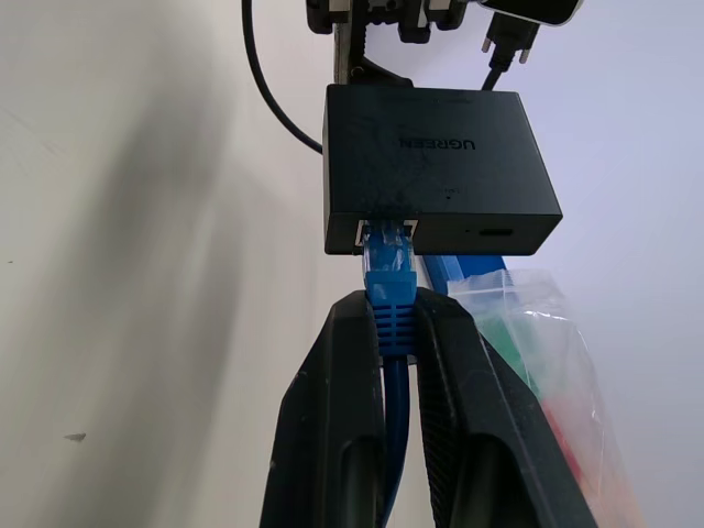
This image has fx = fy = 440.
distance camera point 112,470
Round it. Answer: 14 centimeters.
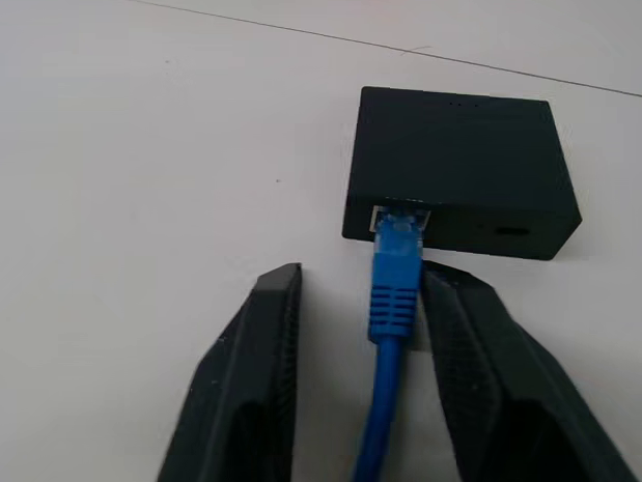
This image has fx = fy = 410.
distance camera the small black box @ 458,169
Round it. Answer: 10 centimeters.
